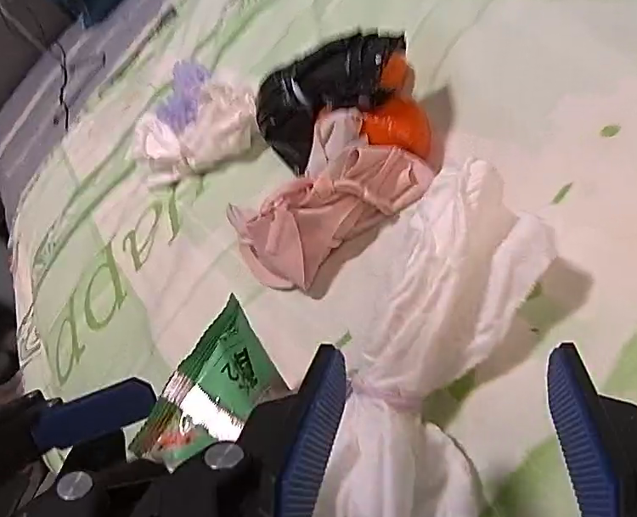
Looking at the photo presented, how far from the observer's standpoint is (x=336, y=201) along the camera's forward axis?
0.250 metres

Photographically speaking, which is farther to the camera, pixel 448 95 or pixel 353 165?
pixel 448 95

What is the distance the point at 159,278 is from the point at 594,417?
32.9 centimetres

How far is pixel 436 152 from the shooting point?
0.266 meters

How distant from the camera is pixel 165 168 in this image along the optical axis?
43.1cm

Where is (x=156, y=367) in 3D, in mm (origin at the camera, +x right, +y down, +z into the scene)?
(-101, 66, 305)

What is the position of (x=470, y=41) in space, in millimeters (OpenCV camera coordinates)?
(91, -137, 297)

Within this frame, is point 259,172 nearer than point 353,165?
No

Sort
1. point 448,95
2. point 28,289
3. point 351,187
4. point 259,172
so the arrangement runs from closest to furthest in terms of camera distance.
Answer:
point 351,187, point 448,95, point 259,172, point 28,289

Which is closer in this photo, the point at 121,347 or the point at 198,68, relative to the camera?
the point at 121,347

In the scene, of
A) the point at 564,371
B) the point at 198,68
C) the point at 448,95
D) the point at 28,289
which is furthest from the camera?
the point at 28,289

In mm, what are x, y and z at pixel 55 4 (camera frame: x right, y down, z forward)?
(-1044, -888, 1611)

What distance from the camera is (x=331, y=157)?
25.4cm

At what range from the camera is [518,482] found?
15.5cm

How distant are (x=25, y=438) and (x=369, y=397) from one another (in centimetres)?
15.2

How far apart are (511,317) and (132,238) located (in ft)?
1.126

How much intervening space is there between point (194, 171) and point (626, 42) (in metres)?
0.323

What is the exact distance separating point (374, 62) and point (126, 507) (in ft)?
0.762

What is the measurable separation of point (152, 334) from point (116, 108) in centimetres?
45.6

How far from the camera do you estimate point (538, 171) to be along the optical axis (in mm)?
213

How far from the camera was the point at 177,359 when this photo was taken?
29.7cm

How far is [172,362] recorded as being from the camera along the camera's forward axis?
29.7 cm

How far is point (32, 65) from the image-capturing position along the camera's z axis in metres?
1.661
